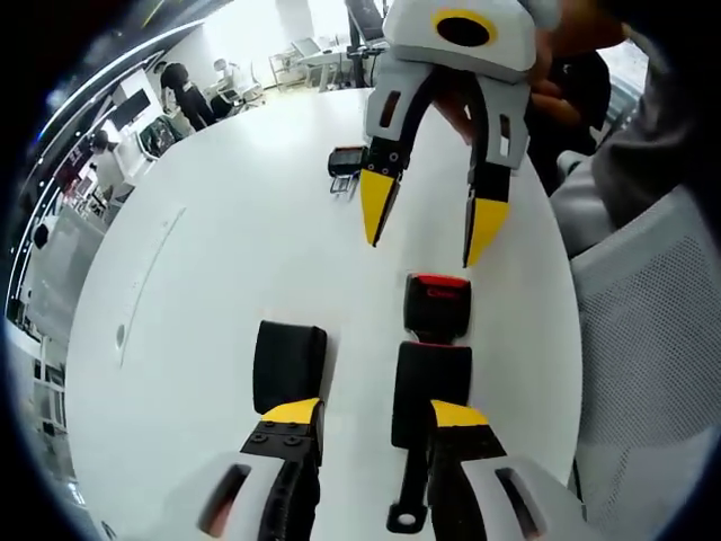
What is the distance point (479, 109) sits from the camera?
10.6cm

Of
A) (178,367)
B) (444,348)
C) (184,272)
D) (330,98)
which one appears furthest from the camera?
(330,98)

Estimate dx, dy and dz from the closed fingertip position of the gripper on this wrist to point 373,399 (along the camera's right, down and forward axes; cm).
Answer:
(-0.2, 2.5, 4.9)

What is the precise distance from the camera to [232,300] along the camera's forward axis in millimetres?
214

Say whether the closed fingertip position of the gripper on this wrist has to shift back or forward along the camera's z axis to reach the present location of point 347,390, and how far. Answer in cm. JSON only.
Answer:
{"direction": "forward", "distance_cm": 5.4}

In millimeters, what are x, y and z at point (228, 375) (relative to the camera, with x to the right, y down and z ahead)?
(-133, 82, 181)

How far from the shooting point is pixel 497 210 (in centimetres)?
12.3

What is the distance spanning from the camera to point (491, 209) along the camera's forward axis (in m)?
0.12

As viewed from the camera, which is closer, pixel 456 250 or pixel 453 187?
pixel 456 250

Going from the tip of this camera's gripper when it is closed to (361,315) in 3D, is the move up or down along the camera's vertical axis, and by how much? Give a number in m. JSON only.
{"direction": "up", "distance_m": 0.036}

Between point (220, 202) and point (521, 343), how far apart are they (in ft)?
1.35

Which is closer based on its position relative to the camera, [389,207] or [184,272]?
[389,207]

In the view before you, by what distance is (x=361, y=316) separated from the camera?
0.19 meters

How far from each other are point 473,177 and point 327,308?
151 mm

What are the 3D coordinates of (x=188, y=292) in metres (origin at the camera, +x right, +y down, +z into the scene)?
(-0.220, 0.006, 0.226)

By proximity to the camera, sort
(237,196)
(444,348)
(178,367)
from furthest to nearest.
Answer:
(237,196)
(178,367)
(444,348)

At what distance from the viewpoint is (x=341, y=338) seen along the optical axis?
0.19 metres

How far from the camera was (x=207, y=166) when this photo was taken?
0.36m

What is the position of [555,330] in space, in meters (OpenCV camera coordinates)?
(0.168, 0.040, 0.168)

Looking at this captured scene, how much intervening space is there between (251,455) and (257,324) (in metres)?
0.17

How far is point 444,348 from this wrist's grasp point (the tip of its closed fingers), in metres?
0.06

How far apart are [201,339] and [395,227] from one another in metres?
0.23

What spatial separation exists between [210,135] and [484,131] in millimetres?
720

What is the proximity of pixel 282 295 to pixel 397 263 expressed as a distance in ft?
0.36

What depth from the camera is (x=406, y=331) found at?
7.28 inches

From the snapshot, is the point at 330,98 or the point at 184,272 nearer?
the point at 184,272

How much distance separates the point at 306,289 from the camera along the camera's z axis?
0.689ft
